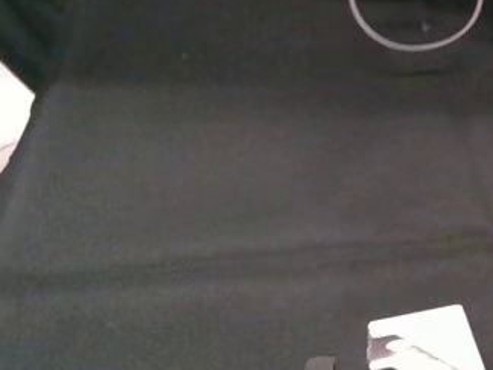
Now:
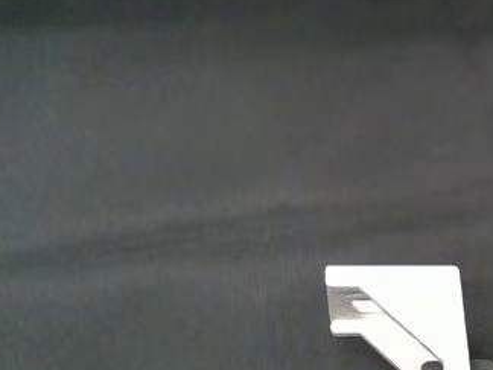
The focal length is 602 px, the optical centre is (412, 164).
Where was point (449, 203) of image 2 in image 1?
[441, 247]
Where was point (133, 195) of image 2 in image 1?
[192, 227]
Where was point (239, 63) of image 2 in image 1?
[275, 122]
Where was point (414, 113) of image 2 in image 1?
[416, 173]
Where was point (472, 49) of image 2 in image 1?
[463, 122]
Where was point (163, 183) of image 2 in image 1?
[216, 219]
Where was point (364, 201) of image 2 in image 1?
[375, 242]
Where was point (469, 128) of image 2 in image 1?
[458, 188]
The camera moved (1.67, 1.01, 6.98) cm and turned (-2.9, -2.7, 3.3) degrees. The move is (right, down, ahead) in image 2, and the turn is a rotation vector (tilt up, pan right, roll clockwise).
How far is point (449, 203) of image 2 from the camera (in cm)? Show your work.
Match in image 1: (441, 247)
Lens distortion: small
Corrected for the turn = (441, 247) rotated by (2.9, 2.7, -3.3) degrees = (473, 214)
Parallax in x = 473 - 449 = 24 px
Pixels from centre = 473 - 412 = 61 px
Depth = (focal length * move right - pixels from centre * move ahead) / parallax = (602 * 1.67 - 61 * 6.98) / 24 = (1005.34 - 425.78) / 24 = 579.56 / 24 = 24.1 cm
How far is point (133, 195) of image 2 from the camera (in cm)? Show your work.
Match in image 1: (192, 227)
Lens distortion: small
Corrected for the turn = (192, 227) rotated by (2.9, 2.7, -3.3) degrees = (228, 207)
Parallax in x = 228 - 133 = 95 px
Pixels from centre = 228 - 412 = -184 px
Depth = (focal length * move right - pixels from centre * move ahead) / parallax = (602 * 1.67 - (-184) * 6.98) / 95 = (1005.34 - (-1284.32)) / 95 = 2289.66 / 95 = 24.1 cm
